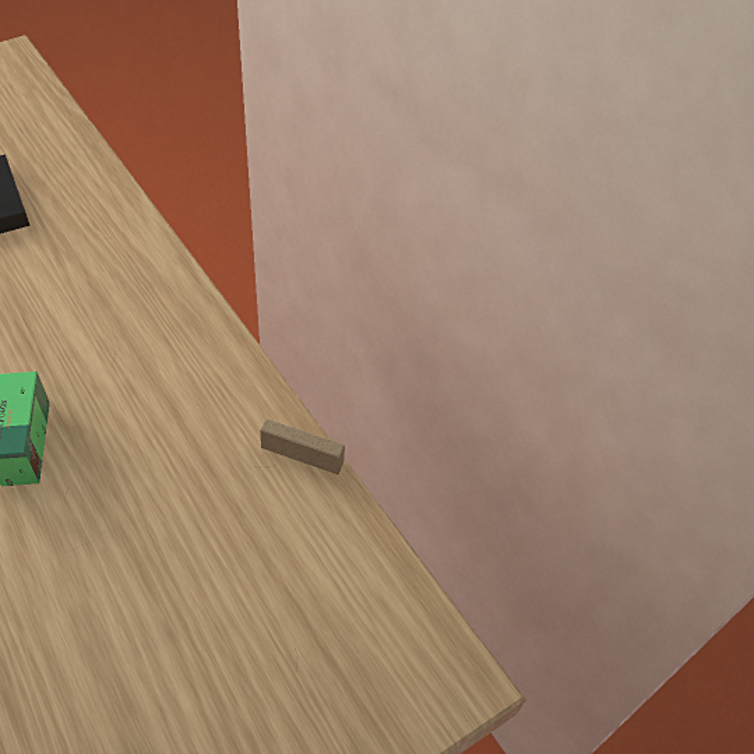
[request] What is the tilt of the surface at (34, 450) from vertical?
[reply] approx. 0°
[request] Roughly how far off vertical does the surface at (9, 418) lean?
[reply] approx. 90°
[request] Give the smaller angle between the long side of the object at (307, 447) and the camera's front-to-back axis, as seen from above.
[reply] approx. 76°
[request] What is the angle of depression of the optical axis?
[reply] approx. 51°
